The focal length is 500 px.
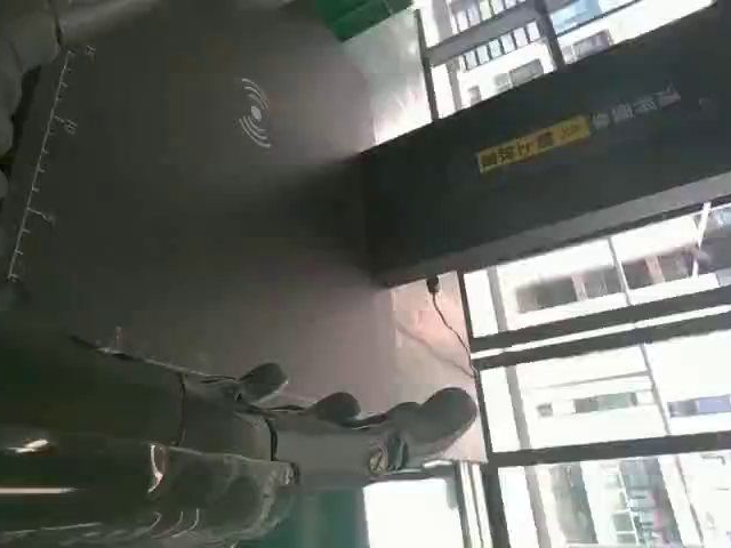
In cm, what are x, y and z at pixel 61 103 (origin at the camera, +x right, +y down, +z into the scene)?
(-12.8, -7.2, 20.0)

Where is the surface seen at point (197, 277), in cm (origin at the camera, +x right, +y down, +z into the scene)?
(-9.0, 0.2, 25.9)

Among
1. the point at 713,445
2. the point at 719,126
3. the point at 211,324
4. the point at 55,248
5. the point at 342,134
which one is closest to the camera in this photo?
the point at 55,248

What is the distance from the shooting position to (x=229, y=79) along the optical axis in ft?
1.106

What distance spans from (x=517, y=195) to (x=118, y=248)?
1.053ft

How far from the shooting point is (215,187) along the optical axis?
11.53 inches

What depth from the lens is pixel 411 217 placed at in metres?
0.468

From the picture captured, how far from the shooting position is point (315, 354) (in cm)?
36.0

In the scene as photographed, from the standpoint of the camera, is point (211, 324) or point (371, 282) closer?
point (211, 324)

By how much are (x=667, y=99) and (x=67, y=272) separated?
423 millimetres

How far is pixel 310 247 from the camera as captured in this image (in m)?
0.389

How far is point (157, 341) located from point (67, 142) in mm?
93

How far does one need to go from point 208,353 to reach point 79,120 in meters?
0.124

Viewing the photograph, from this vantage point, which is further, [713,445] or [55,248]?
[713,445]

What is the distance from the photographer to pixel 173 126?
0.269m

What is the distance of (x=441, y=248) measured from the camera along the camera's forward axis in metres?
0.442

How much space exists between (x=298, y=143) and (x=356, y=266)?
4.84 inches

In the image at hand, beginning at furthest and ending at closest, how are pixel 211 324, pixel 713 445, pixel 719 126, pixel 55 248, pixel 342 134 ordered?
pixel 713 445 > pixel 342 134 > pixel 719 126 > pixel 211 324 > pixel 55 248

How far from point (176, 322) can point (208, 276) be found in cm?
3.8

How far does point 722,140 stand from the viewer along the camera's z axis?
36.1 cm

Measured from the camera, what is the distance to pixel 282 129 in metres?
0.397

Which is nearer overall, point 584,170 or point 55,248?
point 55,248

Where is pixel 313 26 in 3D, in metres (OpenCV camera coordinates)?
(-0.055, -0.260, 0.517)
